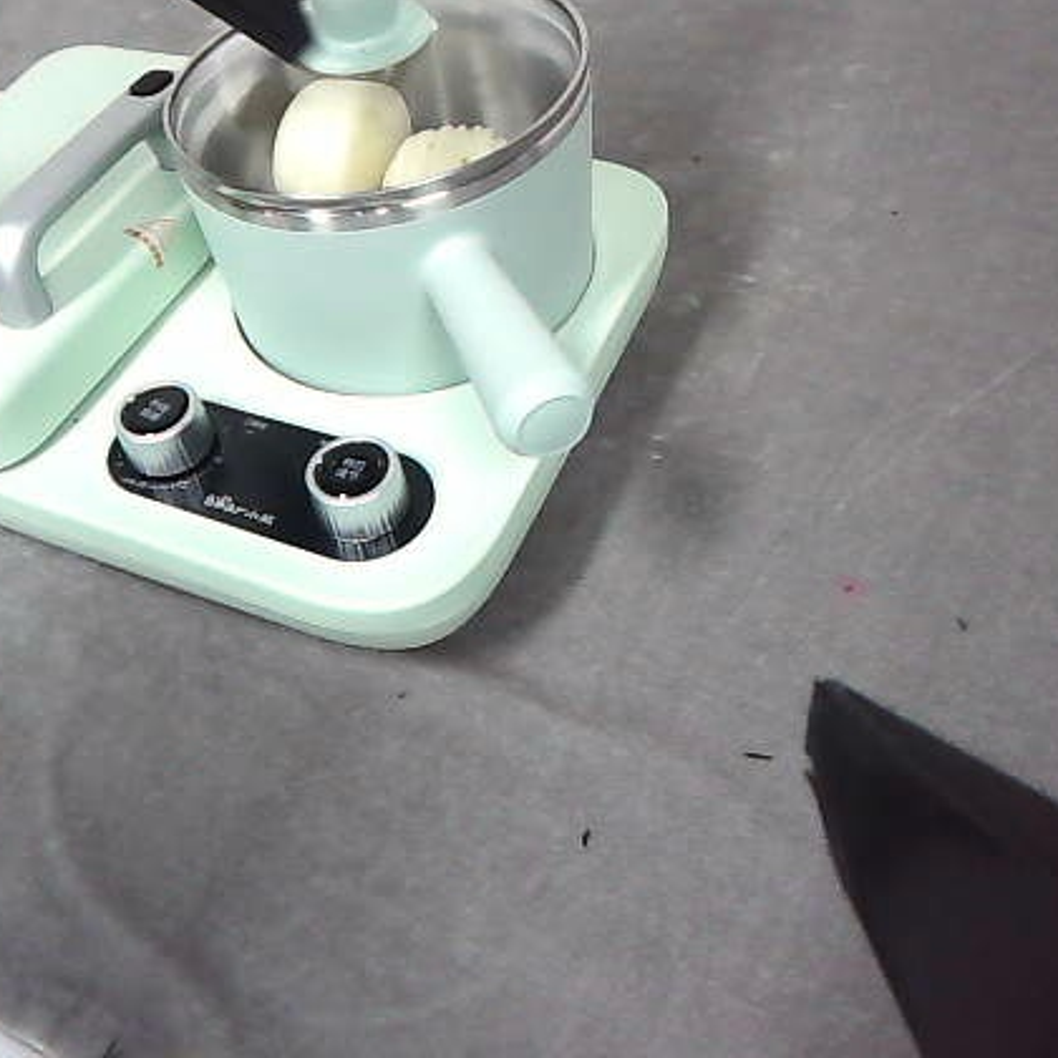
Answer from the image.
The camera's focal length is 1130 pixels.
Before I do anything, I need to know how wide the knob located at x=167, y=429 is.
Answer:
33 millimetres.
